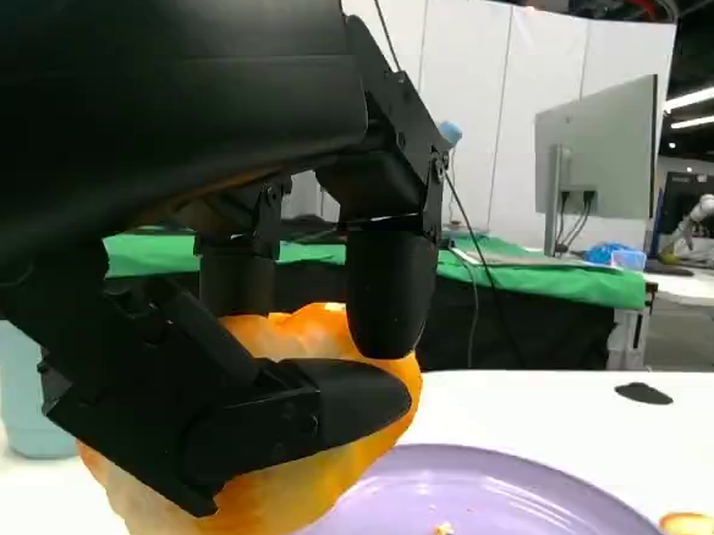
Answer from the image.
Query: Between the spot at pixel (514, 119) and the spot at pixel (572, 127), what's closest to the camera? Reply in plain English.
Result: The spot at pixel (572, 127) is in front.
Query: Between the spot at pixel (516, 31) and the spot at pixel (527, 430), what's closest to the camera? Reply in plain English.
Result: The spot at pixel (527, 430) is in front.
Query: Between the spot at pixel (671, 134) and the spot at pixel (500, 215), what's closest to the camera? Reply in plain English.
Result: The spot at pixel (500, 215) is in front.
